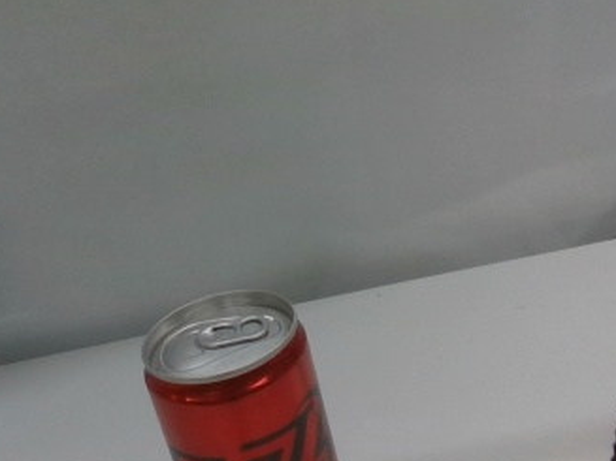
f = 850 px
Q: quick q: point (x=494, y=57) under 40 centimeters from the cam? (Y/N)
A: N
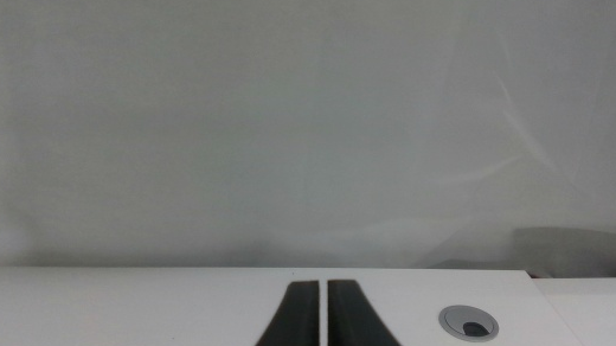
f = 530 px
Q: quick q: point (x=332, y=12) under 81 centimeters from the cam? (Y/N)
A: Y
